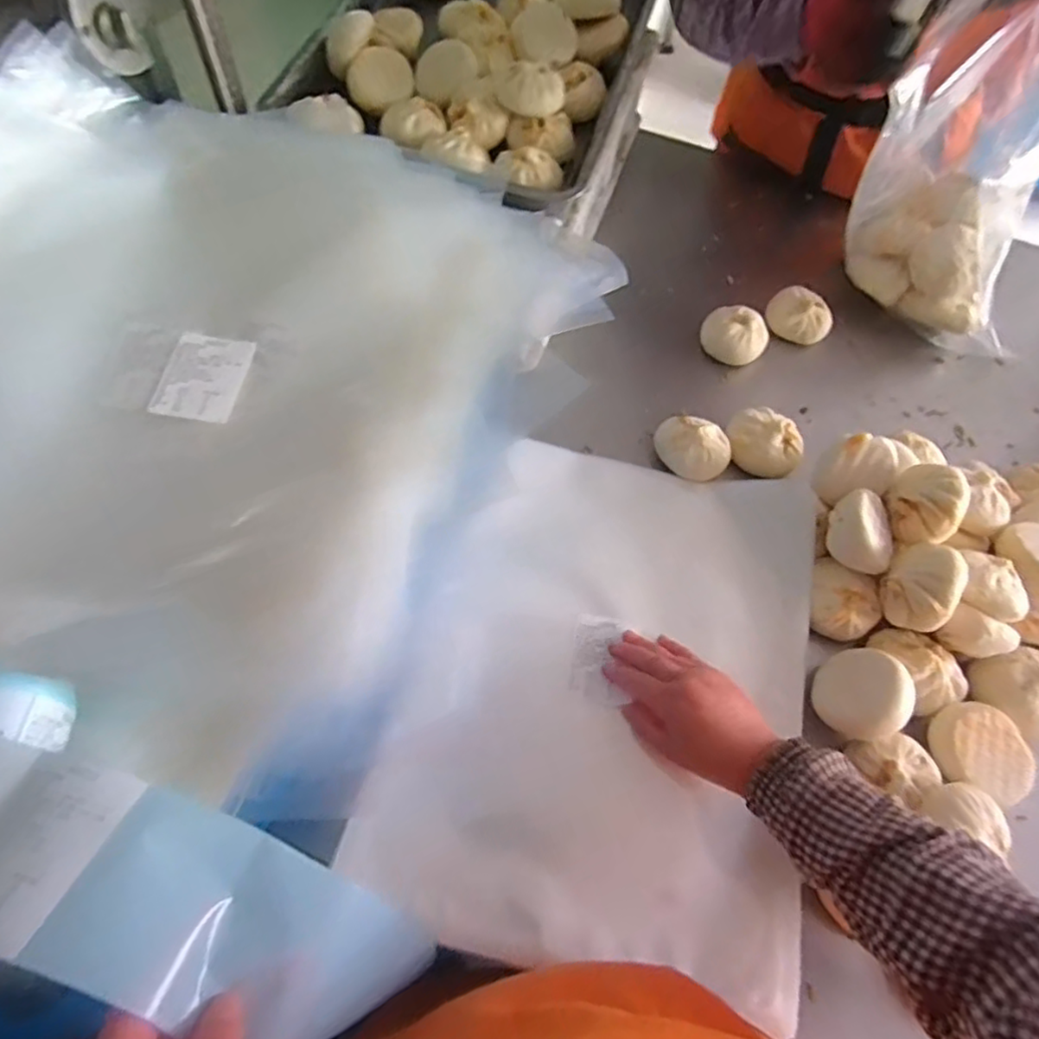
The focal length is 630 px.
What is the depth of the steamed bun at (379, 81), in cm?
78.8
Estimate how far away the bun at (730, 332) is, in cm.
75.3
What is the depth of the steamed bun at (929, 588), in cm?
55.0
